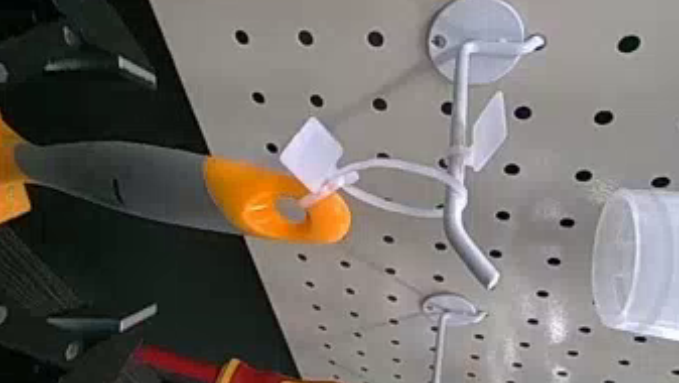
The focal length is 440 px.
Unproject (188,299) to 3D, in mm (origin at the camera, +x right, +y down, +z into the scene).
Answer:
(-142, 102, 410)

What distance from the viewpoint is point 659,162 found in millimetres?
168

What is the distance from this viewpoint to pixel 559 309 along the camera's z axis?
0.246 metres

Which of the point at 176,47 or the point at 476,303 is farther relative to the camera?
the point at 476,303

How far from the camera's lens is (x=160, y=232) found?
1.112ft

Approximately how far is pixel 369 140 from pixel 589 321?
168mm

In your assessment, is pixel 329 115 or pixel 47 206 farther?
pixel 47 206

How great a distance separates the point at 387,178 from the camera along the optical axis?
21.5cm

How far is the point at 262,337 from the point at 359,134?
292mm

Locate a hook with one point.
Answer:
(466, 79)

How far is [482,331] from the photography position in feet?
0.925

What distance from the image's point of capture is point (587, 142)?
17.2 centimetres

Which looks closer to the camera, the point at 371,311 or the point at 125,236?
the point at 371,311

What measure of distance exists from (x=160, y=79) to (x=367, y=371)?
0.281 meters

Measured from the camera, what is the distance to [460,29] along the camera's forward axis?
15.3cm

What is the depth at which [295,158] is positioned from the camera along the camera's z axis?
0.108 meters

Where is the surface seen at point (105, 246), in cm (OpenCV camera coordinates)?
(-20.3, 4.8, 38.1)

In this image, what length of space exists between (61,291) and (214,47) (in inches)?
15.72
